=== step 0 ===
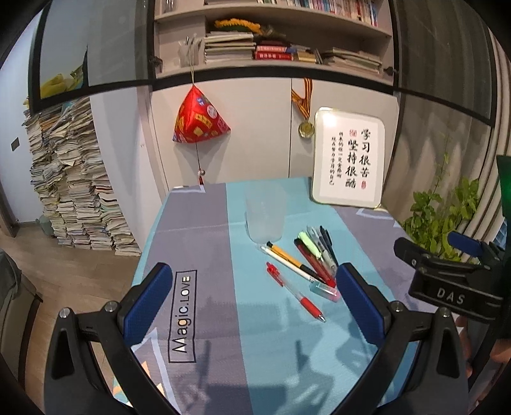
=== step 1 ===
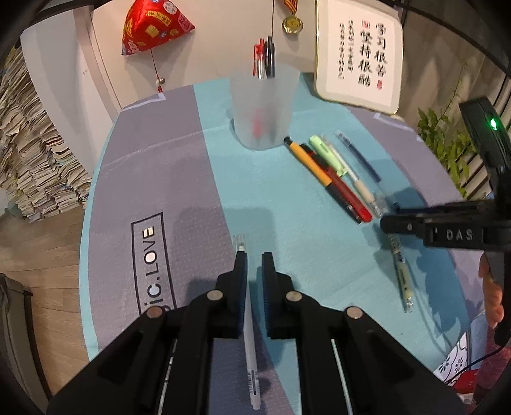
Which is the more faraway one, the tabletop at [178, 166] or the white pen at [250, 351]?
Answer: The tabletop is further.
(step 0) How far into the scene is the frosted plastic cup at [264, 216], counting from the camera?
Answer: Depth: 33.7 cm.
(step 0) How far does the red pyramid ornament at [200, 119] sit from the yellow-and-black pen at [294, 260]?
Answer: Estimated: 46.7 cm.
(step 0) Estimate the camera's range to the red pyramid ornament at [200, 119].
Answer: 52.4 cm.
